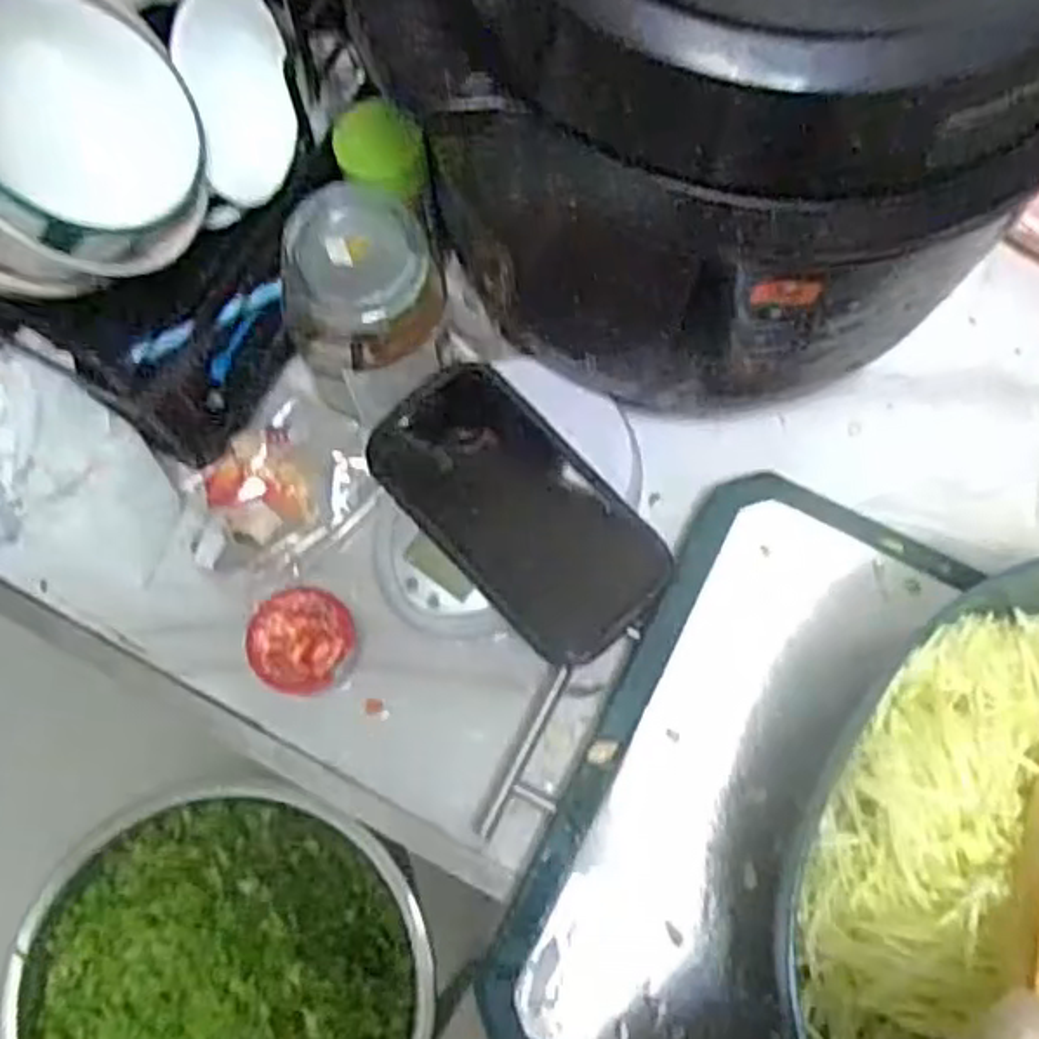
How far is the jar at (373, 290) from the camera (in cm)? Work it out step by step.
Opposite edges: (363, 185), (363, 427)
Actual size ≈ 11.8 cm
Apparent size = 427 − 185 = 242 px
Focal length ≈ 1020 px
Distance from the camera = focal length × actual size ÷ apparent size = 1020 × 11.8 ÷ 242 = 49.7 cm
